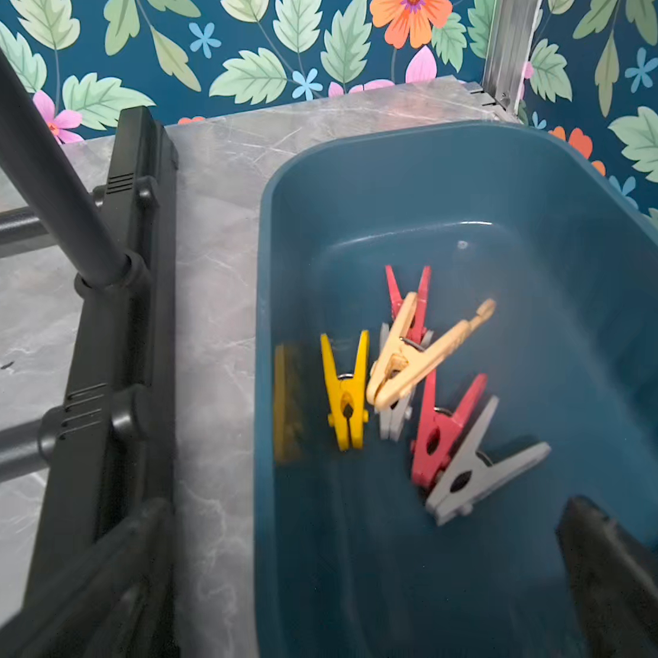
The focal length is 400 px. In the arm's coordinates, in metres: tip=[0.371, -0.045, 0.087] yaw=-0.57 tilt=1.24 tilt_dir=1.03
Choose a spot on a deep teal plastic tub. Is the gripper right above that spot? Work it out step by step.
Deep teal plastic tub: at (629, 292)
Spot straight below the gripper: (372, 590)
Offset right in the picture ≈ 0.125 m
Offset up in the picture ≈ 0.105 m
Picture right, in the arm's axes = (cos(yaw), sin(yaw)) = (cos(-0.57), sin(-0.57)) = (0.842, -0.540)
Picture up, in the arm's axes = (-sin(yaw), cos(yaw)) = (0.540, 0.842)
Move = offset right * picture right + offset up * picture up = 0.125 * (0.842, -0.540) + 0.105 * (0.540, 0.842) = (0.162, 0.021) m
Goal = tip + move = (0.371, -0.045) + (0.162, 0.021) = (0.533, -0.024) m
Distance to move = sqrt(0.162^2 + 0.021^2) = 0.163 m
Lined up (within 0.02 m)? 0.163 >= 0.02, so no
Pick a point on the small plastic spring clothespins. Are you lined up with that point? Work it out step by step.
Small plastic spring clothespins: at (405, 384)
Spot straight below the gripper: (372, 590)
Offset right in the picture ≈ 0.018 m
Offset up in the picture ≈ 0.076 m
Picture right, in the arm's axes = (cos(yaw), sin(yaw)) = (cos(-0.57), sin(-0.57)) = (0.842, -0.540)
Picture up, in the arm's axes = (-sin(yaw), cos(yaw)) = (0.540, 0.842)
Move = offset right * picture right + offset up * picture up = 0.018 * (0.842, -0.540) + 0.076 * (0.540, 0.842) = (0.056, 0.054) m
Goal = tip + move = (0.371, -0.045) + (0.056, 0.054) = (0.427, 0.009) m
Distance to move = sqrt(0.056^2 + 0.054^2) = 0.078 m
Lined up (within 0.02 m)? 0.078 >= 0.02, so no
